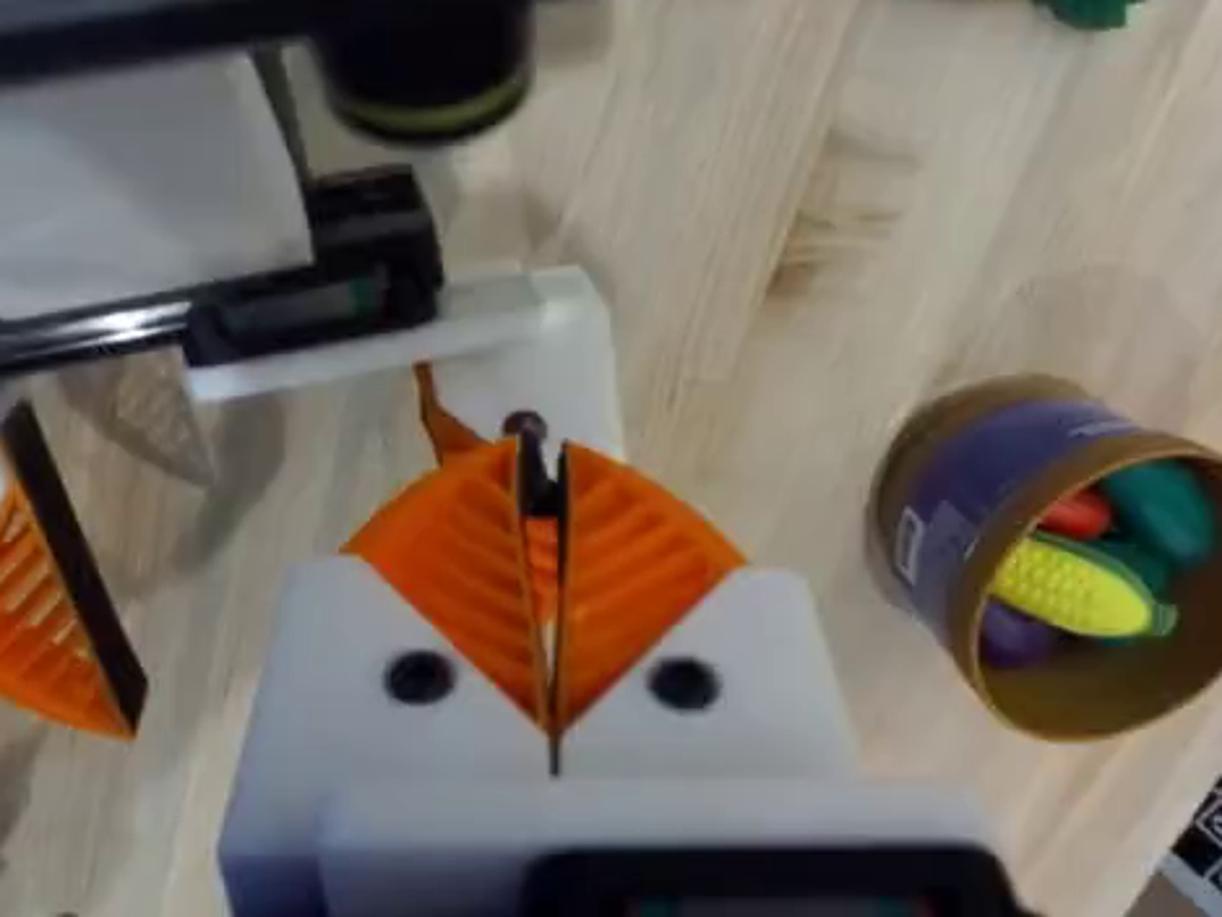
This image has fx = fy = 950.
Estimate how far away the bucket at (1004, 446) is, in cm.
40.4
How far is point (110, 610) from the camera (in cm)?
24.2
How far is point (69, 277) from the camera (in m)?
0.155
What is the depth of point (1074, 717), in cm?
41.7
